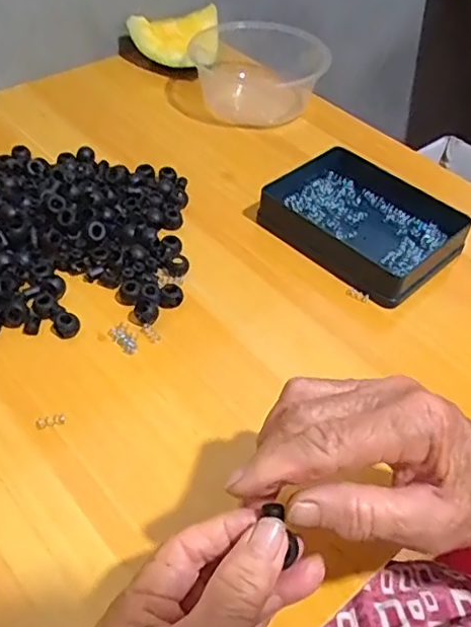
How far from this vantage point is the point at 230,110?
639 millimetres

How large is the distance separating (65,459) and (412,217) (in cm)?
34.9

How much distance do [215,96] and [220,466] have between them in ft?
1.41

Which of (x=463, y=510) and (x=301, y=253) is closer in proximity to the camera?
(x=463, y=510)

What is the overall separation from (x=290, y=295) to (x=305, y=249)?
49mm

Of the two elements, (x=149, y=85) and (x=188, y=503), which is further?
(x=149, y=85)

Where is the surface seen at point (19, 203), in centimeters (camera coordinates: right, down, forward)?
(-17.1, -8.7, 46.8)

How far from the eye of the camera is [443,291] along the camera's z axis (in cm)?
47.2

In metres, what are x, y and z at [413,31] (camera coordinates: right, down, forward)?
(0.323, -0.509, 1.087)

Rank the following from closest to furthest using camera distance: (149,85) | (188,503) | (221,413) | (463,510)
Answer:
(463,510) → (188,503) → (221,413) → (149,85)

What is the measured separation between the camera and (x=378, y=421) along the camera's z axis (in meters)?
0.24

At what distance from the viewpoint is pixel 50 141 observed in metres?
0.58

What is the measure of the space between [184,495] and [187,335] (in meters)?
0.12

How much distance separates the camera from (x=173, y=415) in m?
0.37

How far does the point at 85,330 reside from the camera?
1.363ft

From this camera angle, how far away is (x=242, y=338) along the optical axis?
1.391 feet

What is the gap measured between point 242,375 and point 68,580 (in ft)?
0.56

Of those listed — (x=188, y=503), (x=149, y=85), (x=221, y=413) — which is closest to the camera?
(x=188, y=503)

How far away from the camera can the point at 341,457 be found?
232mm

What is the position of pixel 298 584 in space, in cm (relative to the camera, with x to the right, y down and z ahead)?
(2.8, 11.9, 24.9)

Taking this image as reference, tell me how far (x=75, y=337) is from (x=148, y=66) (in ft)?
1.35

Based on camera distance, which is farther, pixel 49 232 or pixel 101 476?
pixel 49 232

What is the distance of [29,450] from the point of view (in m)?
0.35
